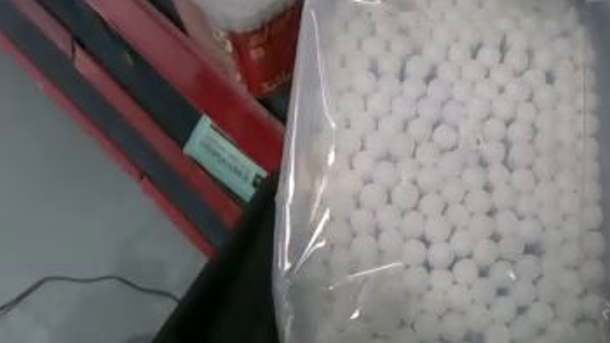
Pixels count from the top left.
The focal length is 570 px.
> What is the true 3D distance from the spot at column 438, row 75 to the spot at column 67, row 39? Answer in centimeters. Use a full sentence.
As the crow flies, the spot at column 438, row 75 to the spot at column 67, row 39 is 96.2 centimetres.
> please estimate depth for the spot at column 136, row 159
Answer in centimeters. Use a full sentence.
By my estimate, the spot at column 136, row 159 is 125.5 centimetres from the camera.
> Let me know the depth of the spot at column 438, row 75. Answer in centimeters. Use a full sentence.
Measured from the camera, the spot at column 438, row 75 is 9.0 centimetres away.
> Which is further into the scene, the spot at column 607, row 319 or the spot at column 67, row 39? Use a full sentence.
Of the spot at column 607, row 319 and the spot at column 67, row 39, the one with the larger depth is the spot at column 67, row 39.
